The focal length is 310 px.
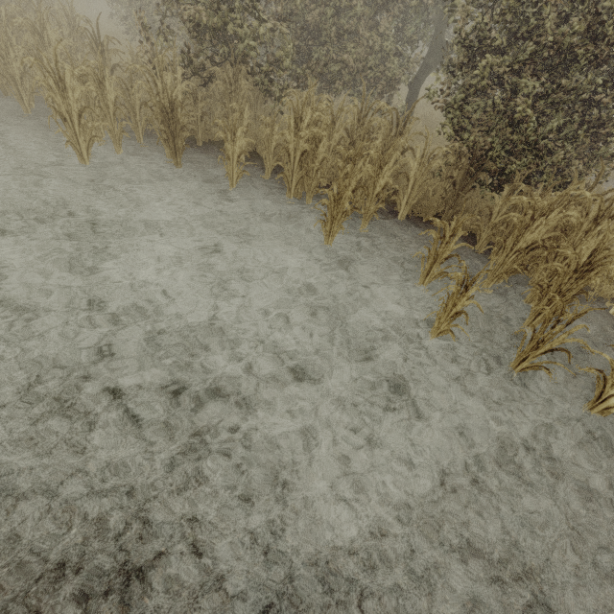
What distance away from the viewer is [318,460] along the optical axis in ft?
9.26

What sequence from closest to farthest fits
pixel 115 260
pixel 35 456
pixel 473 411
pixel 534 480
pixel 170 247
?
pixel 35 456, pixel 534 480, pixel 473 411, pixel 115 260, pixel 170 247

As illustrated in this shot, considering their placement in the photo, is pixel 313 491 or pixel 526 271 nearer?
pixel 313 491

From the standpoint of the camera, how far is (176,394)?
121 inches

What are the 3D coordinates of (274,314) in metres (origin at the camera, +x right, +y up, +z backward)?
(-0.43, -0.10, -4.06)

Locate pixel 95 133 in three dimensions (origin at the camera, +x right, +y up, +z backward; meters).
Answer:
(-4.72, 3.86, -6.84)

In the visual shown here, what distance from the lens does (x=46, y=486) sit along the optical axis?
7.79 ft

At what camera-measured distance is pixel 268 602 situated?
2.11m

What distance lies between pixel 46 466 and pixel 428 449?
132 inches

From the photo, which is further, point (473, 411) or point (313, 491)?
point (473, 411)

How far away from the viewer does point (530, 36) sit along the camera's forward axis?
4.76 meters

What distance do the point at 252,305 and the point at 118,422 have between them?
1966mm

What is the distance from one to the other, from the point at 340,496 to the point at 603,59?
23.2ft

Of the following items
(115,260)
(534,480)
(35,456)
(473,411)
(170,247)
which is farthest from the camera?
(170,247)

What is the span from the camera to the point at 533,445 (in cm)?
326

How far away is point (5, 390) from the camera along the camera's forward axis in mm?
2842

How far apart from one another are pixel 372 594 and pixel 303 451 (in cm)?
110

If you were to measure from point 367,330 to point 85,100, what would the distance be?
736cm

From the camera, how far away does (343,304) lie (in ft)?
14.4

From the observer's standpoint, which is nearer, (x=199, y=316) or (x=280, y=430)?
(x=280, y=430)

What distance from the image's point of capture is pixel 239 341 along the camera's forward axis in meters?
3.66

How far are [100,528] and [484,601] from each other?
9.50 ft

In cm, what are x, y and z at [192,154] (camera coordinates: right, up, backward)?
(-273, 363, -732)
